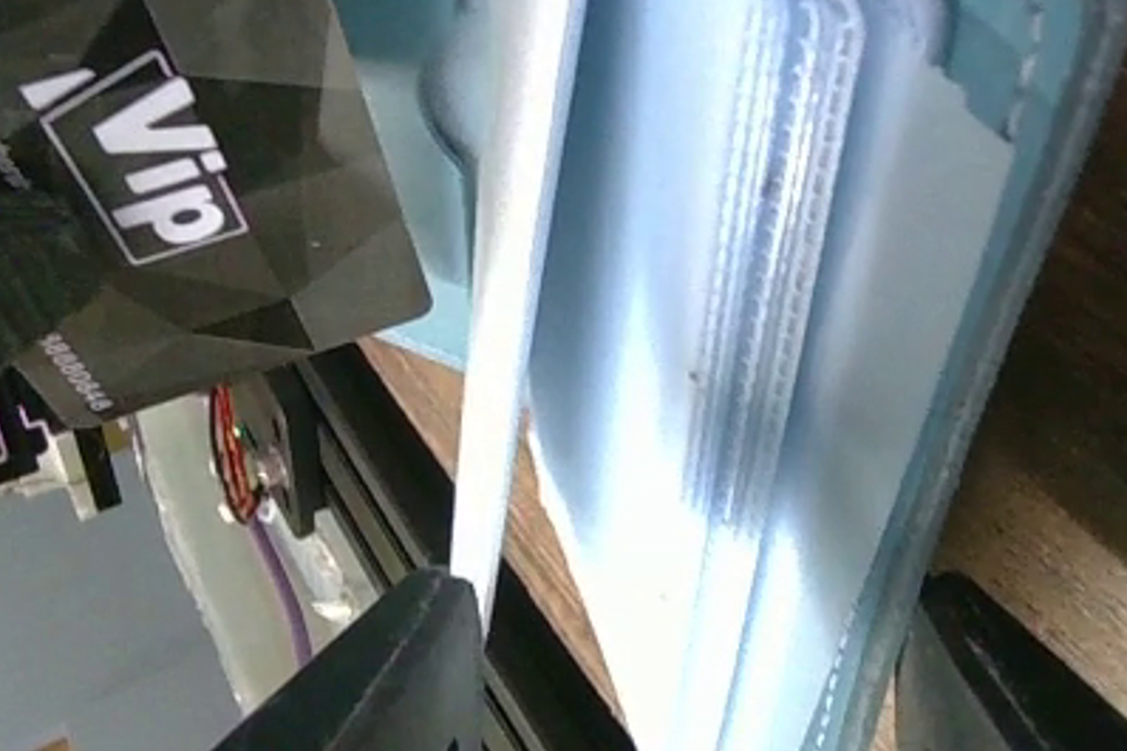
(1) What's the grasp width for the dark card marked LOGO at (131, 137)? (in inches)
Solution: 0.6
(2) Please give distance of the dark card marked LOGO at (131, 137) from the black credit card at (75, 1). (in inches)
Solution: 0.7
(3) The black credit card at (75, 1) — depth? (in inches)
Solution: 4.4
